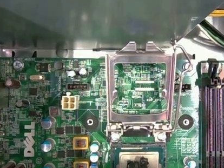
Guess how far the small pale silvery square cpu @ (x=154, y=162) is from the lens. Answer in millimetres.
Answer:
It's roughly 159 mm from the lens.
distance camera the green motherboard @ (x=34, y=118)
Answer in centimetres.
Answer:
Maybe 17.0 cm.
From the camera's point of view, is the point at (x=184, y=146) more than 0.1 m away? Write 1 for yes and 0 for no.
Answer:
1
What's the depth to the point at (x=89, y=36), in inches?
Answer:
5.4 in or so.
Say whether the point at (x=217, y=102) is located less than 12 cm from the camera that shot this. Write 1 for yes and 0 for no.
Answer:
0
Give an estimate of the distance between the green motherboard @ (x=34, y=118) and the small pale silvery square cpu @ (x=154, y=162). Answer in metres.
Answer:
0.098 m
